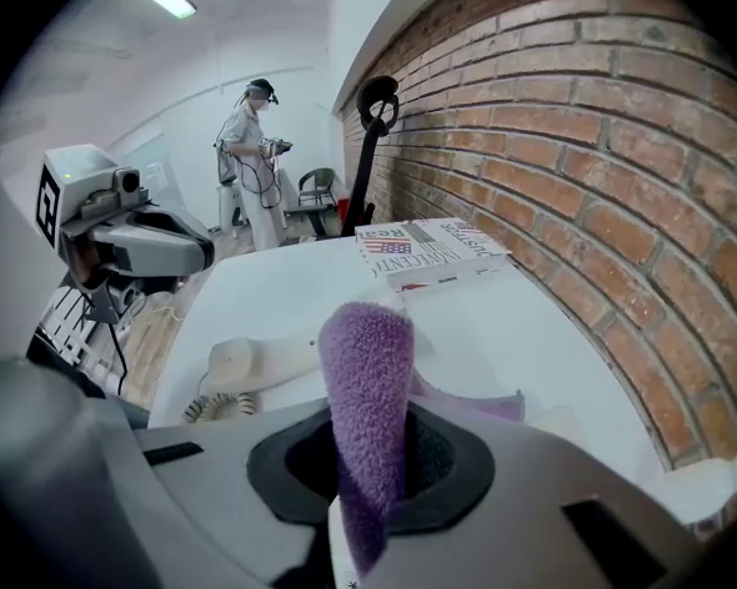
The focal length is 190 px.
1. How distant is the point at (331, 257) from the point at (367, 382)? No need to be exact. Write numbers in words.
twelve inches
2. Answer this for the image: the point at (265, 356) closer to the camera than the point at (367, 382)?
no
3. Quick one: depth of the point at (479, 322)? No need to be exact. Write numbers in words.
nine inches
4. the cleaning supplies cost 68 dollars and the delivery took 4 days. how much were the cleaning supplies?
the cleaning supplies cost 68 dollars.
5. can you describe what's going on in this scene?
a gripper is holding a fuzzy purple cloth over a white table, with a pale phone handset and a box printed with words and a flag on it. another robot arm is off to the left, and a person in light clothes and headgear stands in the background holding some gear. a brick wall runs along the right side.
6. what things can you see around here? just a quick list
a purple cloth, phone handset, box, table, chair, person, robot arm
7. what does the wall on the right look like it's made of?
reddish-brown brick
